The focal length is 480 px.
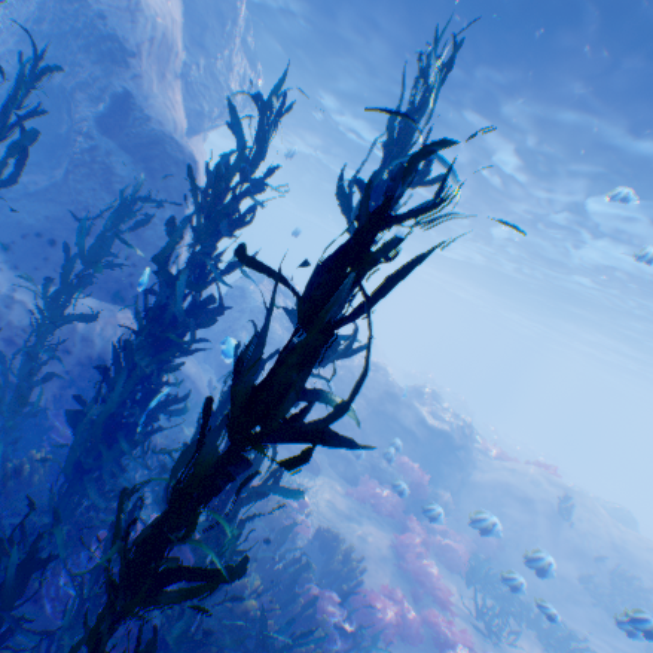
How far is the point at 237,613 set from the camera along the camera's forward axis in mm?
6742

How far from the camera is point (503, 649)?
12670mm

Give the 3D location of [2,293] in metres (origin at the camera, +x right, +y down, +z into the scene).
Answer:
(-6.88, -0.69, 9.46)

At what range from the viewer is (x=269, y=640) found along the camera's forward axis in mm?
6593

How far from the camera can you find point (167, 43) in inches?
411

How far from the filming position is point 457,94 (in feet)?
46.9

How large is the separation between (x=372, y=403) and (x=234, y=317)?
5.97 metres

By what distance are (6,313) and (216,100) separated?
29.8ft

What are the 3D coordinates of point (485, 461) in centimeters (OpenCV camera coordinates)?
(675, 586, 2136)

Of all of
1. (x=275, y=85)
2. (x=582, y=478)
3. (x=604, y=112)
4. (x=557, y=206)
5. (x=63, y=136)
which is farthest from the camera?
(x=582, y=478)

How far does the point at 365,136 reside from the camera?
2153 cm

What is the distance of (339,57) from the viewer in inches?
607

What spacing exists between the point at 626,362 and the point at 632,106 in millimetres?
43697

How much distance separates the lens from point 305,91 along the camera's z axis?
64.6ft

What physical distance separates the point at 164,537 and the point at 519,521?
19.1 metres

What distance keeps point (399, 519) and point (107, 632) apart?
1333 centimetres

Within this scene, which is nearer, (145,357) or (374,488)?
(145,357)

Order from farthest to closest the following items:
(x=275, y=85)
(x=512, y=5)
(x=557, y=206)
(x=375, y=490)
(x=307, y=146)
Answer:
(x=307, y=146) → (x=557, y=206) → (x=375, y=490) → (x=512, y=5) → (x=275, y=85)

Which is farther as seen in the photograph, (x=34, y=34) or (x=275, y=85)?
(x=34, y=34)

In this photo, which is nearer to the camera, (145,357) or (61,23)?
(145,357)

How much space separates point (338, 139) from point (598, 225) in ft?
39.9

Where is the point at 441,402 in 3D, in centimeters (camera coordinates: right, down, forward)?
(546, 371, 2394)

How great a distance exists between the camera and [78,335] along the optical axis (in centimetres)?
946
